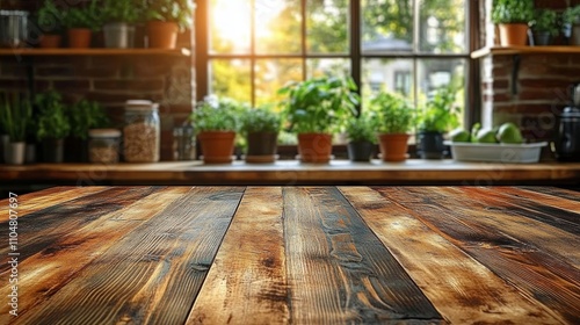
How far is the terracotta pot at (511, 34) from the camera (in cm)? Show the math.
Endpoints: (499, 34), (527, 34)
Actual size ≈ 13.1 cm
Apparent size = 527 - 499 = 28 px
Focal length ≈ 720 px
Depth = focal length · actual size / apparent size = 720 · 13.1 / 28 = 336.9 cm
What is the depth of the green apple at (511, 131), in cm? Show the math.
Endpoints: (496, 135), (522, 135)
Actual size ≈ 12.1 cm
Apparent size = 522 - 496 = 26 px
Depth = focal length · actual size / apparent size = 720 · 12.1 / 26 = 335.1 cm
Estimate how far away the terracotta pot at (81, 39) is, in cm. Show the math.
Endpoints: (68, 37), (91, 37)
Actual size ≈ 11.0 cm
Apparent size = 91 - 68 = 23 px
Depth = focal length · actual size / apparent size = 720 · 11.0 / 23 = 344.3 cm
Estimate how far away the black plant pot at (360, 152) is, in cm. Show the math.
Endpoints: (347, 147), (373, 147)
Actual size ≈ 12.9 cm
Apparent size = 373 - 347 = 26 px
Depth = focal length · actual size / apparent size = 720 · 12.9 / 26 = 357.2 cm
